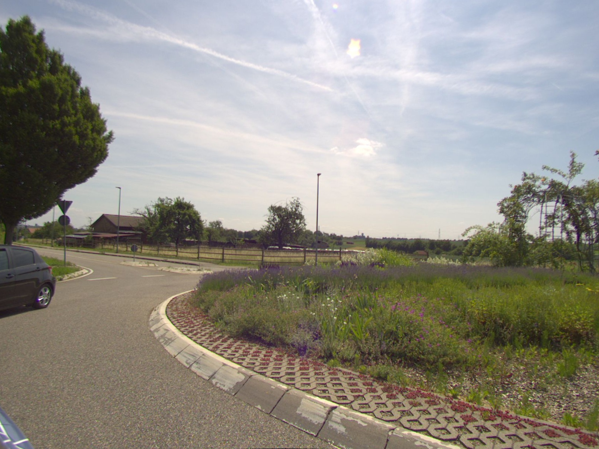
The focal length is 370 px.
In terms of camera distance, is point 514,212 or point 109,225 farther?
point 109,225

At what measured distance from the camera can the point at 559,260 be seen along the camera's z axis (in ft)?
33.2

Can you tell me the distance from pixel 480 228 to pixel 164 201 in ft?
197

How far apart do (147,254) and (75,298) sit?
34496mm

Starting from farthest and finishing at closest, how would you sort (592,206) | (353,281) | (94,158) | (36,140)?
(94,158)
(36,140)
(592,206)
(353,281)

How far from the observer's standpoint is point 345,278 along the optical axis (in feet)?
23.6

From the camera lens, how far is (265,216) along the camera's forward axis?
5309 centimetres

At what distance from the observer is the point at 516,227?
1066 cm

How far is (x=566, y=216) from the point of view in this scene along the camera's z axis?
1232cm

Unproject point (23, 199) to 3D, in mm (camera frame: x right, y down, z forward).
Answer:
(-12196, -1056, 16042)

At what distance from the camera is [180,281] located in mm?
17620

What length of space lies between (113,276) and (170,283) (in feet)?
14.3

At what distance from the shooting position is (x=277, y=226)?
52268mm

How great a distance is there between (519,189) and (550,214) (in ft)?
4.47

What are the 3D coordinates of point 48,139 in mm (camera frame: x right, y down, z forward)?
(-10569, -3507, 15346)

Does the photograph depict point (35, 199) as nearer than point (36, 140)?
No

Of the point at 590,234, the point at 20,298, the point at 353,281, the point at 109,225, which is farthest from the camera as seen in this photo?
the point at 109,225

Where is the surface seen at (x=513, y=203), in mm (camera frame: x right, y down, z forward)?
(6466, -621, 11543)

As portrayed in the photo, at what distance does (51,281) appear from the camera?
8.68 meters

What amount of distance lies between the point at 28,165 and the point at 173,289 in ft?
27.6

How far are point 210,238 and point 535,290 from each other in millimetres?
63933

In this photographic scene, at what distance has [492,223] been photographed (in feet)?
37.0
